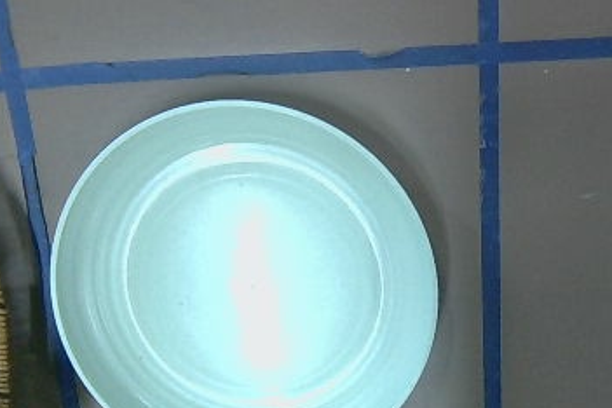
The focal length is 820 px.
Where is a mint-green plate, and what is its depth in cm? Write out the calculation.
Location: (244, 274)
Edge pixels: (51, 286), (436, 286)
Apparent size = 436 - 51 = 385 px
Actual size ~ 19.4 cm
Distance from the camera = focal length * actual size / apparent size = 820 * 19.4 / 385 = 41.3 cm
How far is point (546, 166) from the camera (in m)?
0.417
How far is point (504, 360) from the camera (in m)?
0.450
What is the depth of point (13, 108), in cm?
41.0
